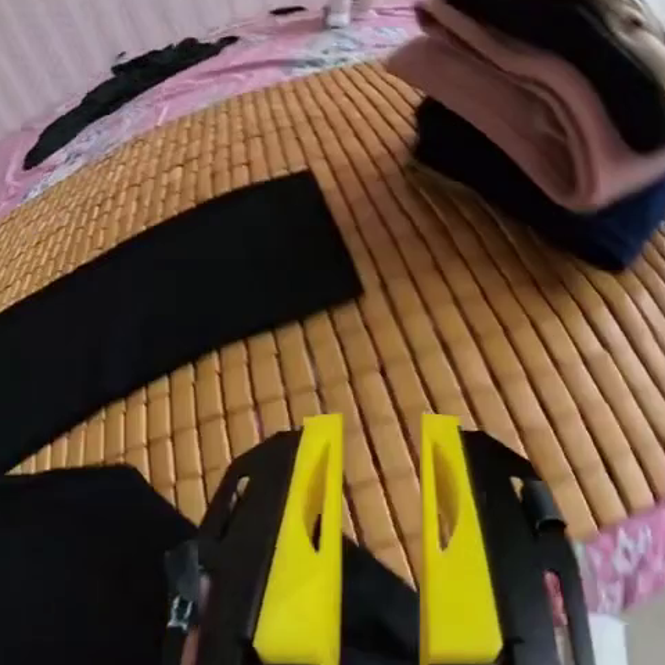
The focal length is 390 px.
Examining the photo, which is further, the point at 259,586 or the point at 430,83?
the point at 430,83

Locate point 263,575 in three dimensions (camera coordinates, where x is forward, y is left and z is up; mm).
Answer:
(64, 14, -45)

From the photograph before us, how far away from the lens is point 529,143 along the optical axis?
0.28 metres

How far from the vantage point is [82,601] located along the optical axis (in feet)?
0.77

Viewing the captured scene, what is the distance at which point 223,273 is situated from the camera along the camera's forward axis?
0.41 metres

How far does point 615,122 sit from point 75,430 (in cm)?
53.7

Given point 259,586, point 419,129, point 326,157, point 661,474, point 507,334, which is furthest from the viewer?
point 326,157

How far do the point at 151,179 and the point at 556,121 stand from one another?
1.918 ft

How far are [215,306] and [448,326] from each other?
0.22m

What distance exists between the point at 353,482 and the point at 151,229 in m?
0.43

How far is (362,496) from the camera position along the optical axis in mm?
249

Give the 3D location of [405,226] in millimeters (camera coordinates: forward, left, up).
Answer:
(393, -72, 110)

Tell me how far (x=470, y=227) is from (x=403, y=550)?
0.31 metres

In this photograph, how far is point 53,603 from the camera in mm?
237

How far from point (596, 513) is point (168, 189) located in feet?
2.14

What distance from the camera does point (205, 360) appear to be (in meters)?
0.35

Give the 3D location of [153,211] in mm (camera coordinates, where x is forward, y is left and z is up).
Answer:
(535, 259, 182)

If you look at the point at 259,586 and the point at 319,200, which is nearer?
the point at 259,586

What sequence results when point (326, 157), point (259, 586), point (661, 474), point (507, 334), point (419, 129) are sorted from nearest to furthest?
point (259, 586), point (661, 474), point (507, 334), point (419, 129), point (326, 157)

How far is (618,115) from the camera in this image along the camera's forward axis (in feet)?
0.70

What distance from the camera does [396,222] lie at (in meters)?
0.40

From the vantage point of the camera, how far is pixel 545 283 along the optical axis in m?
0.32

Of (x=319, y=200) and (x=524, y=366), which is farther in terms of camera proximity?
(x=319, y=200)
